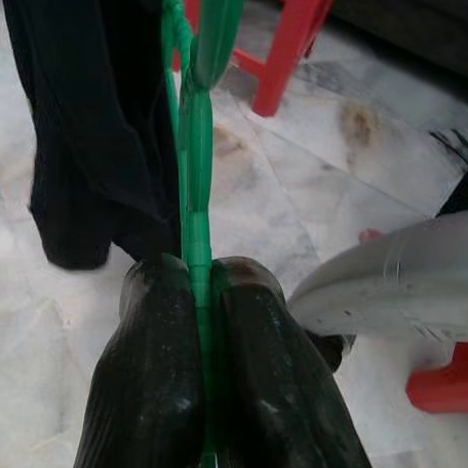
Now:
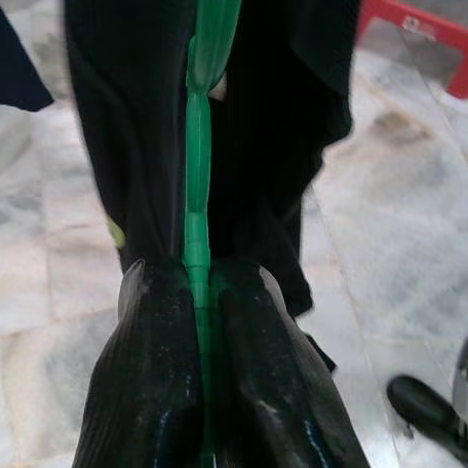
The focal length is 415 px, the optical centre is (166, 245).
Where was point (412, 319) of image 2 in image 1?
hidden
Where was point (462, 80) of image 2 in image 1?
[262, 101]
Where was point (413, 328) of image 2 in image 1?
hidden
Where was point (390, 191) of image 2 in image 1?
[217, 195]
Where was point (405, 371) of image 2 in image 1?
hidden
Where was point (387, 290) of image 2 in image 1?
hidden
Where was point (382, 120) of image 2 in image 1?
hidden
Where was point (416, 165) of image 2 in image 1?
[235, 172]
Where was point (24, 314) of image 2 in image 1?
out of view
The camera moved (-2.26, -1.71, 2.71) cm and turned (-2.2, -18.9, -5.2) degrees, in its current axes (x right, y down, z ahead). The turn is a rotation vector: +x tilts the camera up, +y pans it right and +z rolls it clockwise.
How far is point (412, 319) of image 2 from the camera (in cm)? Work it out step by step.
Same point in image 1: hidden, so can't triangulate
Estimated depth ≈ 75.6 cm
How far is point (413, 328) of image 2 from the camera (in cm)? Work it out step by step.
Same point in image 1: hidden, so can't triangulate
Estimated depth ≈ 75.0 cm
